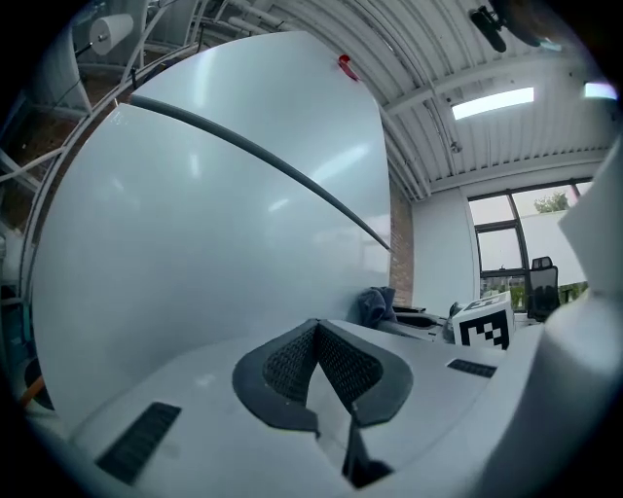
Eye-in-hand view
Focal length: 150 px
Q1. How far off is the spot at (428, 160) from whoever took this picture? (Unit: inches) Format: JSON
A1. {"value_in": 78.6}

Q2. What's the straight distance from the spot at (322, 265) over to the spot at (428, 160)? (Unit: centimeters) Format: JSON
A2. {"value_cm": 312.8}

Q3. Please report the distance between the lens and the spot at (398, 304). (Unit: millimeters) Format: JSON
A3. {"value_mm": 1832}

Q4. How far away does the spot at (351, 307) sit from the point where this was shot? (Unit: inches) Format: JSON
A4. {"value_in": 8.3}

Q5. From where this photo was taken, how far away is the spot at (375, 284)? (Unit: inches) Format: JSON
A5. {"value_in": 10.5}

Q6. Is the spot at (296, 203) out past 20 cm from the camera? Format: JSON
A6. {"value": false}

